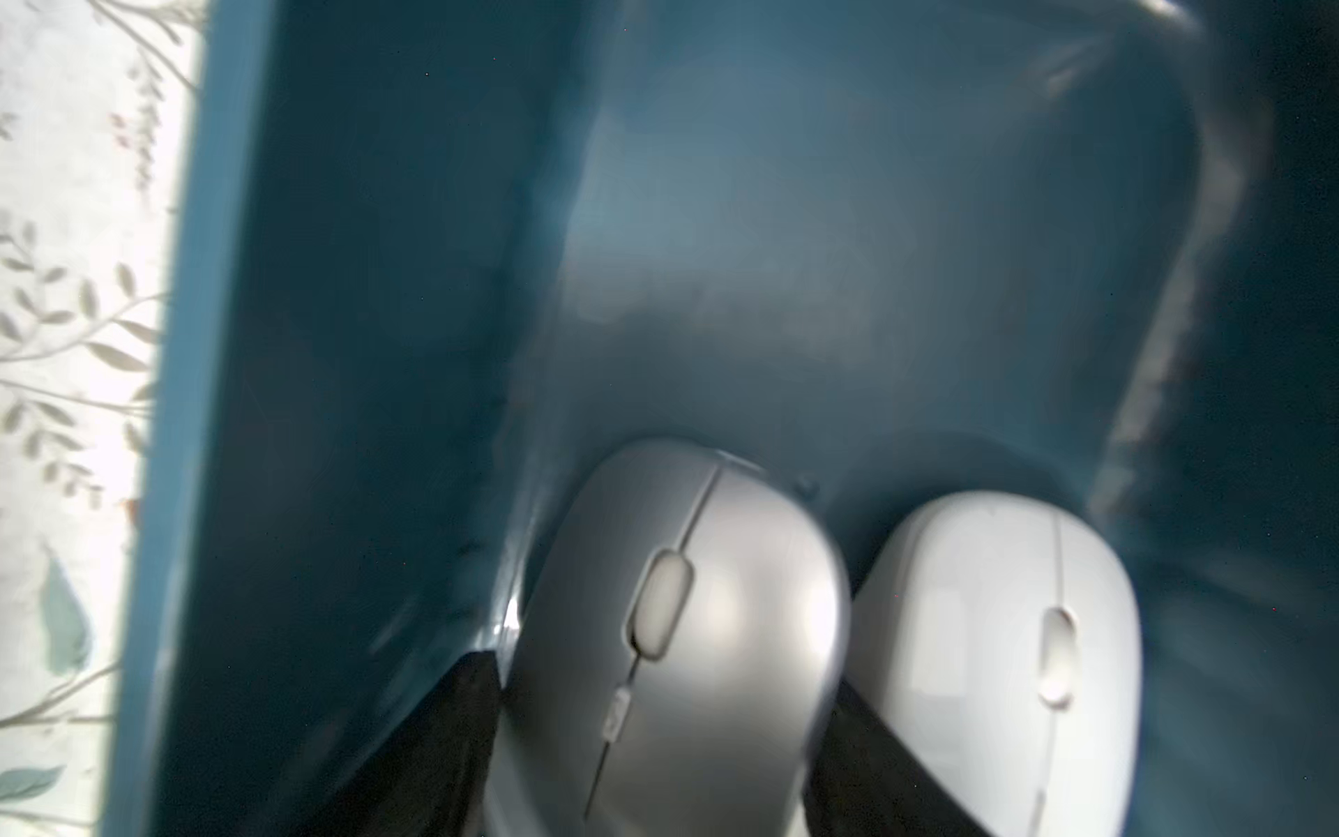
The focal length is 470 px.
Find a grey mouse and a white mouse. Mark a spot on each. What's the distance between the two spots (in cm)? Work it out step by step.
Grey mouse: at (681, 646), depth ≈ 7.4 cm
White mouse: at (992, 658), depth ≈ 8.8 cm
Difference across the image ≈ 6.1 cm
Depth difference = 8.8 − 7.4 = 1.4 cm
Straight-line distance = √(difference across the image² + depth difference²) = √(6.1² + 1.4²) = 6.3 cm
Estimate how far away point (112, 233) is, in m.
0.104
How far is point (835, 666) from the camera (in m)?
0.071
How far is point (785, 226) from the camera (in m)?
0.101
